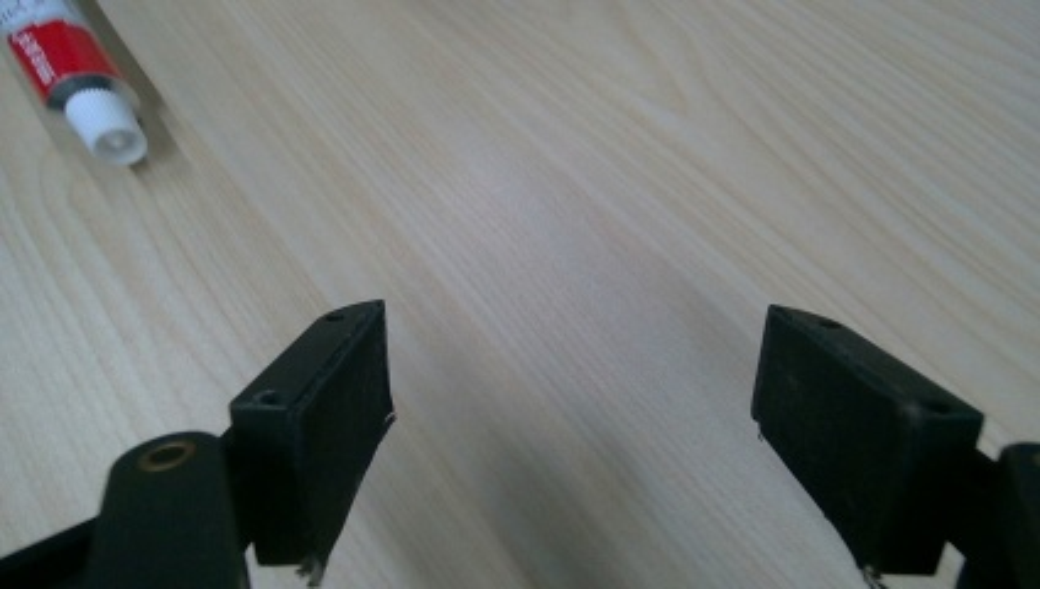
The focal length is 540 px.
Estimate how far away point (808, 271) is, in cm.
16.3
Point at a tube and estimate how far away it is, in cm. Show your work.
Location: (77, 82)
Edges: (43, 98), (107, 56)
Size in pixels = √((107 − 43)² + (98 − 56)²) = 77 px
Real size ≈ 2.0 cm
Distance from the camera = focal length × real size ÷ size in pixels = 540 × 2.0 ÷ 77 = 14.0 cm
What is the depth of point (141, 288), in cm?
14.4
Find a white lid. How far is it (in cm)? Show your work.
Location: (99, 114)
Edges: (84, 143), (131, 108)
Size in pixels = √((131 − 84)² + (143 − 108)²) = 59 px
Real size ≈ 1.5 cm
Distance from the camera = focal length × real size ÷ size in pixels = 540 × 1.5 ÷ 59 = 13.7 cm
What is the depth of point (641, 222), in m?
0.16
